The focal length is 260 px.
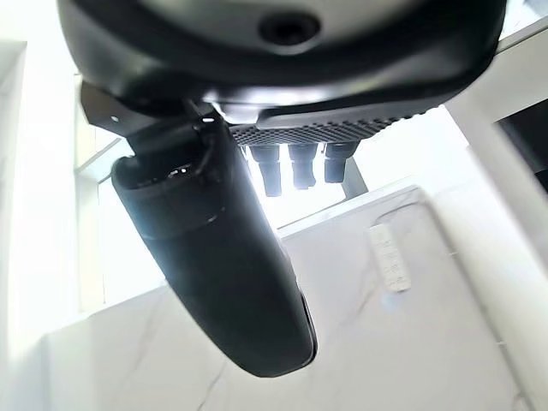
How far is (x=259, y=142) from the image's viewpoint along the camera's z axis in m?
0.095

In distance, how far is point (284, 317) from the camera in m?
0.082

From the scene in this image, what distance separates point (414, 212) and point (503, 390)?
0.493m

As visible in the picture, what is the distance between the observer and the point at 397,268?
0.782 metres

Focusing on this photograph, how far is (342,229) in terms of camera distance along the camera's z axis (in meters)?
0.910

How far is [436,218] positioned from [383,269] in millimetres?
215

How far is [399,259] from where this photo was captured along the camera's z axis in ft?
2.579

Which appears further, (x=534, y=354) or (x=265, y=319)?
(x=534, y=354)

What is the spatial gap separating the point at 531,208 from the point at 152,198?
15.65 inches

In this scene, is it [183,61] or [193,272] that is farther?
[193,272]

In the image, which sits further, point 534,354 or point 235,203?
point 534,354

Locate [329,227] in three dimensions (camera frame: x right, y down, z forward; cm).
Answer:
(20.4, 4.4, 94.0)

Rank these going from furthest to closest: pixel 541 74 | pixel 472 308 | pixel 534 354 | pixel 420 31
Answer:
pixel 472 308 → pixel 534 354 → pixel 541 74 → pixel 420 31

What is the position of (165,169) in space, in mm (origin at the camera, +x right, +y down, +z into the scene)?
(-25, -11, 61)

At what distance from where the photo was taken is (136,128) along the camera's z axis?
2.27 inches

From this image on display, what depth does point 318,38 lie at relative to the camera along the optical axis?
43 millimetres

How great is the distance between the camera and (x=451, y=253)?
0.735 meters

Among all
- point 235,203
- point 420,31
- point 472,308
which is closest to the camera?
point 420,31

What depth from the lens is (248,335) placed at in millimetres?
82

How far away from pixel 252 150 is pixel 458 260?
0.811 m

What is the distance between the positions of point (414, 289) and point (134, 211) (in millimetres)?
860

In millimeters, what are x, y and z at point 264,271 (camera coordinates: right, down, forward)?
(-3, 17, 75)

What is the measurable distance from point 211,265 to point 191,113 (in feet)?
0.126
